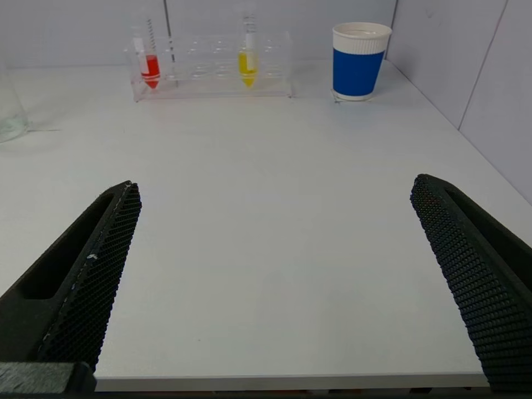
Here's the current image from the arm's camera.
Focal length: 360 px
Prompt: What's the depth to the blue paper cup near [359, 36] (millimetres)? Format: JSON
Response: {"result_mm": 456}

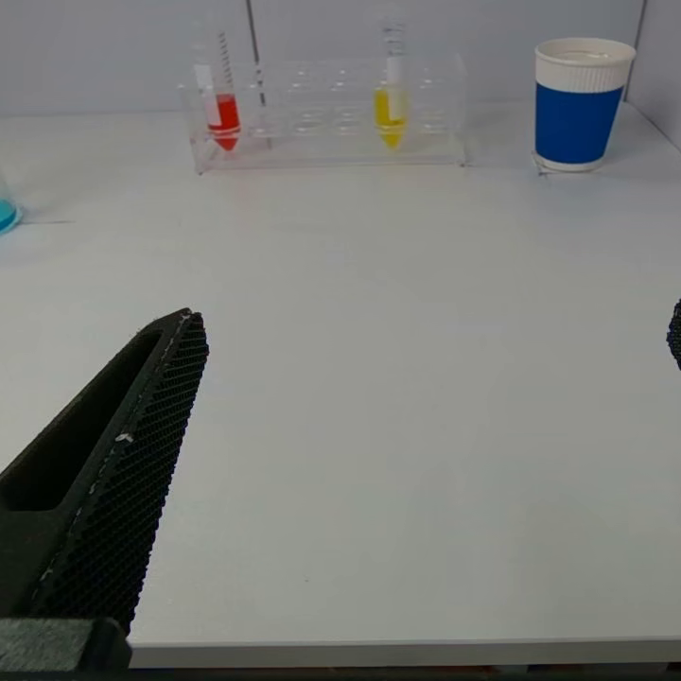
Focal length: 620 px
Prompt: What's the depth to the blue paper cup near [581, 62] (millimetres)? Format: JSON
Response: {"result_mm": 457}

